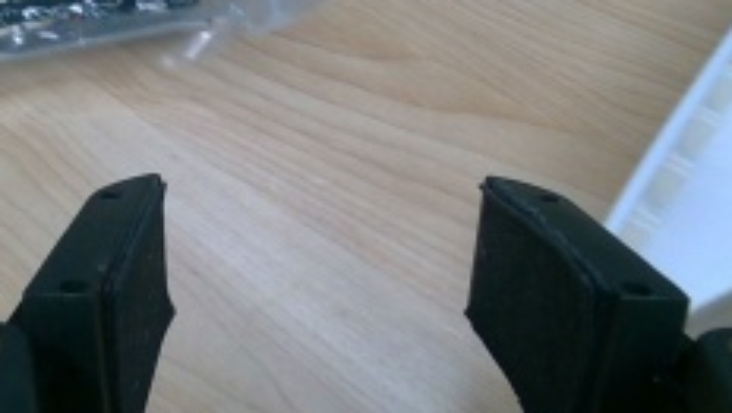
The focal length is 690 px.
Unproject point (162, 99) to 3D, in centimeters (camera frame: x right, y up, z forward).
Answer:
(-6.6, 3.5, 21.6)

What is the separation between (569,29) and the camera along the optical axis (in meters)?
0.266

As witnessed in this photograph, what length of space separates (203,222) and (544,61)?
0.137 meters

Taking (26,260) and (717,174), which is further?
(717,174)

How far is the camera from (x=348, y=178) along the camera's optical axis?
210mm

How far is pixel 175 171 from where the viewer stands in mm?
200

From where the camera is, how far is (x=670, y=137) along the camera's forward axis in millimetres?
173

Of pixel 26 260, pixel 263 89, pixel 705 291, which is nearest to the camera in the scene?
pixel 26 260

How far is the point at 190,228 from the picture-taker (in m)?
0.190

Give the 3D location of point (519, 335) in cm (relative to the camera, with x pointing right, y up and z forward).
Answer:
(2.0, -1.8, 9.7)

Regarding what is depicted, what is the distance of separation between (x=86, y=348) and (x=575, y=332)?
5.5cm

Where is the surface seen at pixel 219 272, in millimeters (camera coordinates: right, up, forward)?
(-40, -18, 184)

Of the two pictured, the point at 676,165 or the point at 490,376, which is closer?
the point at 490,376

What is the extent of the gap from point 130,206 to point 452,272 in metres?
0.121

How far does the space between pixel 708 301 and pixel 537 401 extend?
12.9 cm

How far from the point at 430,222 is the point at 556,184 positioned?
1.74 inches

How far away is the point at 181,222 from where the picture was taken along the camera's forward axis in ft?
0.625

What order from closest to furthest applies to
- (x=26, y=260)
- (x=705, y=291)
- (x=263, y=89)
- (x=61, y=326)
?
(x=61, y=326) < (x=26, y=260) < (x=705, y=291) < (x=263, y=89)

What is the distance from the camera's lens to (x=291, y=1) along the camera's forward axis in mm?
253

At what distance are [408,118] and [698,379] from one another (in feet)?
0.528

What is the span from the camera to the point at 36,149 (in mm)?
196

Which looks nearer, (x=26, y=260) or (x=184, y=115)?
(x=26, y=260)

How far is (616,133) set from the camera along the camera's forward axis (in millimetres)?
239
